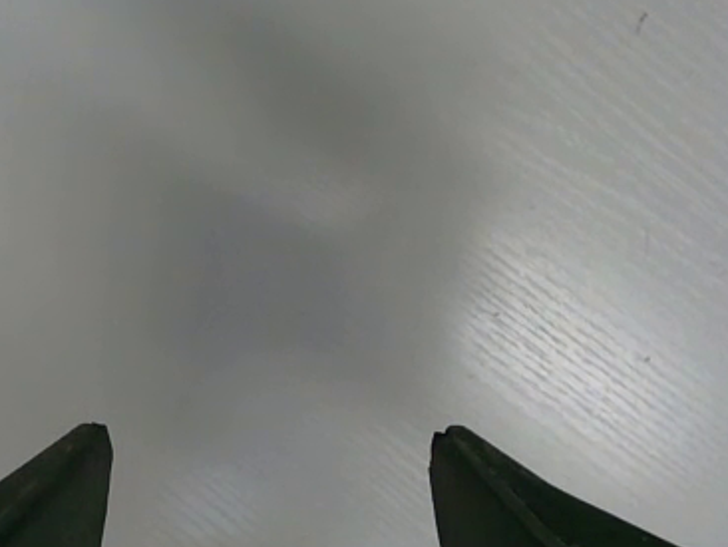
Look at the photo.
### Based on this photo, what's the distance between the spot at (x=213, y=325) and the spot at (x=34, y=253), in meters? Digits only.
0.066

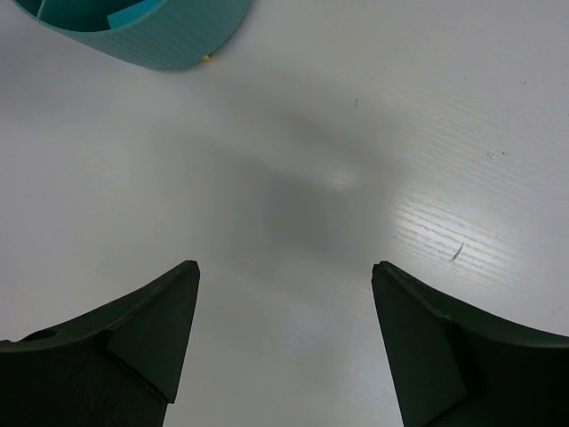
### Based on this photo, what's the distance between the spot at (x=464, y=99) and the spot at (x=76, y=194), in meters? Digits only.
0.326

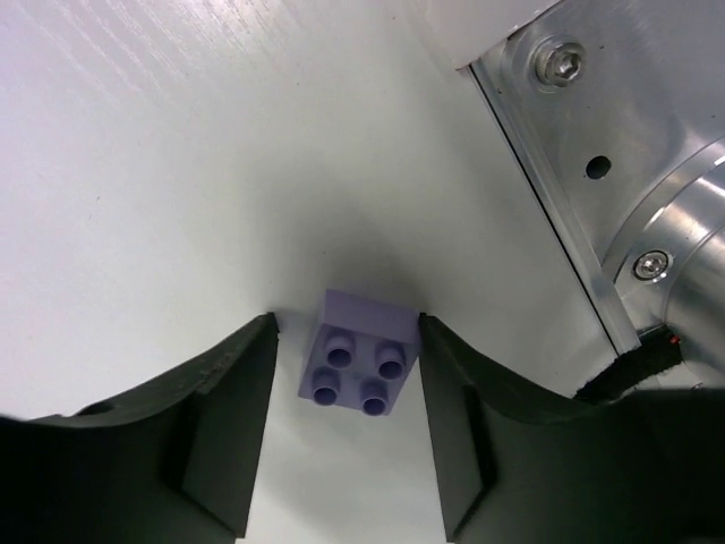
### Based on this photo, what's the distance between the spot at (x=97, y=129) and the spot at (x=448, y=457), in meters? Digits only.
0.123

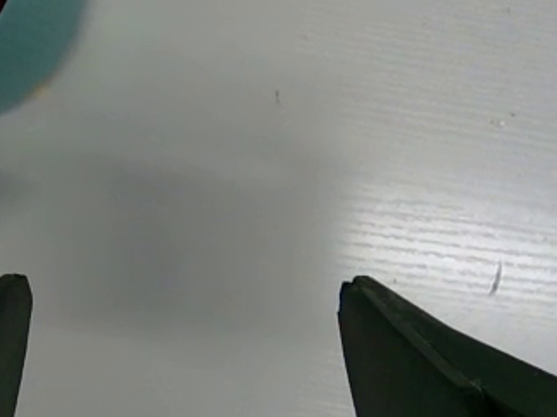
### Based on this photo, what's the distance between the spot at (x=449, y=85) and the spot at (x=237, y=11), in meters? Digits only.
0.106

